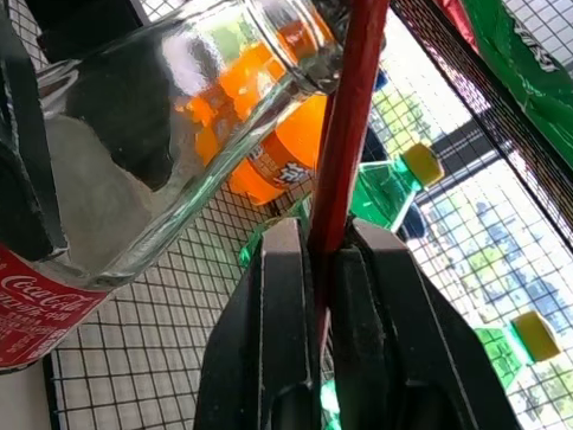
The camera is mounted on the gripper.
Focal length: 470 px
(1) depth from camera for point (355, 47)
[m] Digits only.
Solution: 0.073
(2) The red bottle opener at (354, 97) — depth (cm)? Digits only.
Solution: 7.5
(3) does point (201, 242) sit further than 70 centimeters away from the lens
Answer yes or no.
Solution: No.
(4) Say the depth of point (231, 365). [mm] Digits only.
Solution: 63
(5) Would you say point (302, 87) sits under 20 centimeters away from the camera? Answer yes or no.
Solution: Yes.
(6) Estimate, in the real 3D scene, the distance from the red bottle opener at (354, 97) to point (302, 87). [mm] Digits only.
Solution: 31
